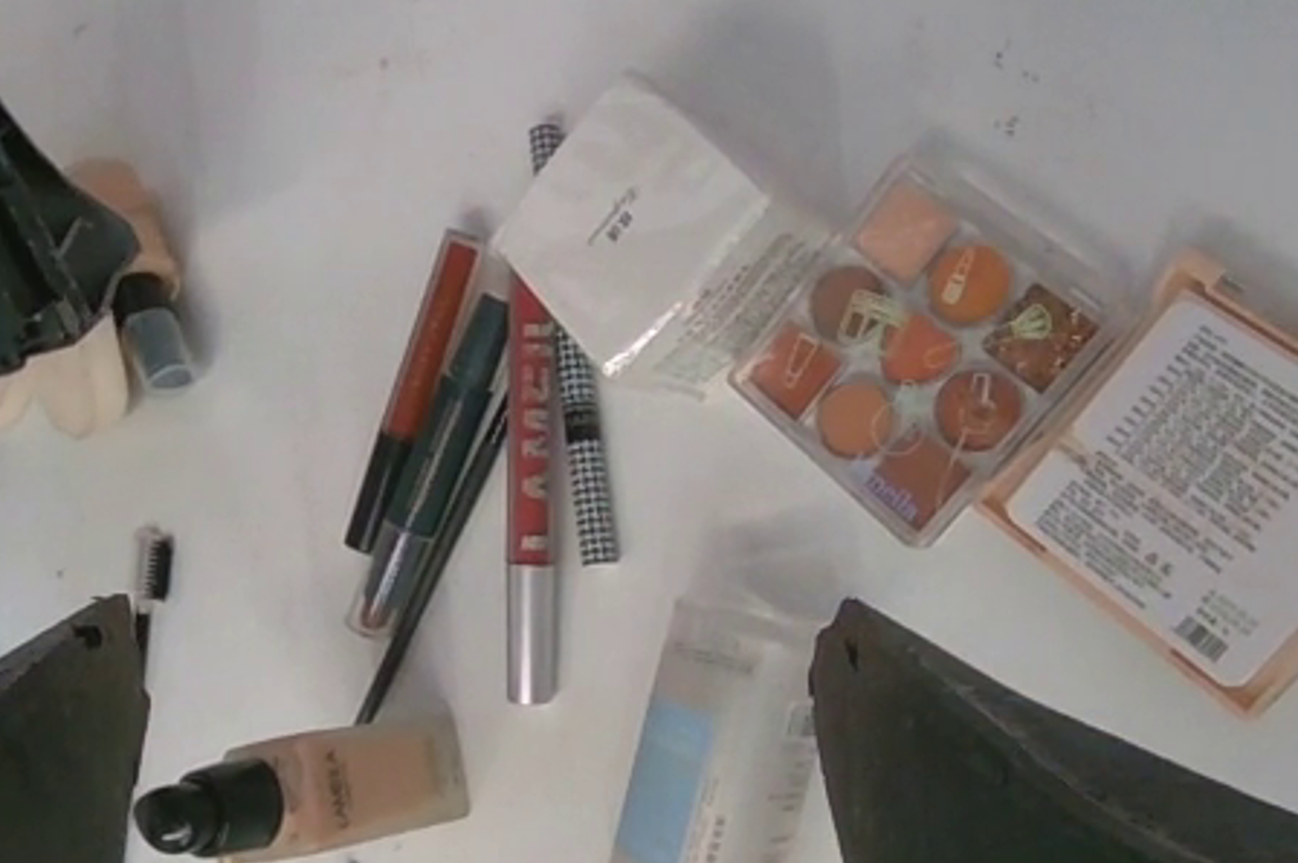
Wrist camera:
The reddish-pan palette appears at a camera distance of 28.8cm.
The real-world width of the reddish-pan palette is close to 7.0cm.
Straight-line distance, the foundation bottle at (305, 794) to the reddish-pan palette at (937, 334): 19.4cm.
